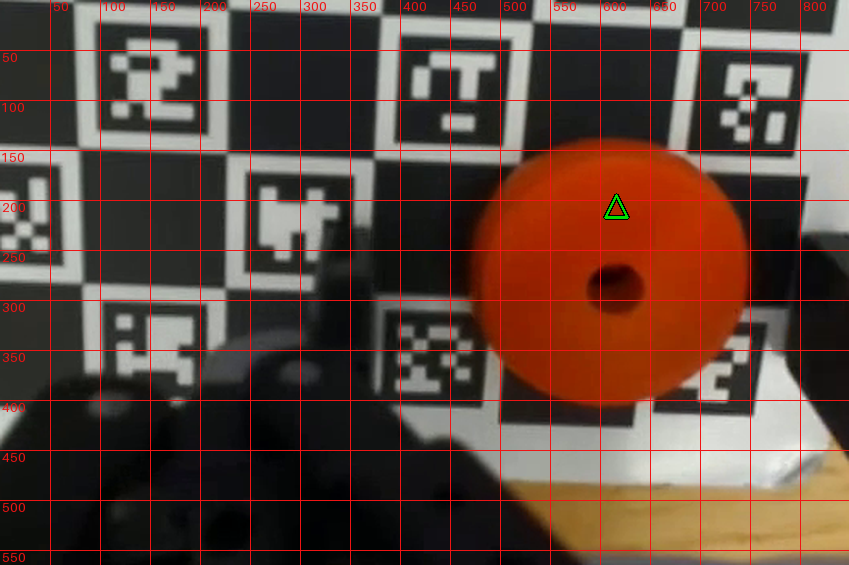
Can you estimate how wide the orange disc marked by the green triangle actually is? 37 mm
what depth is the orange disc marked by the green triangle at 154 mm
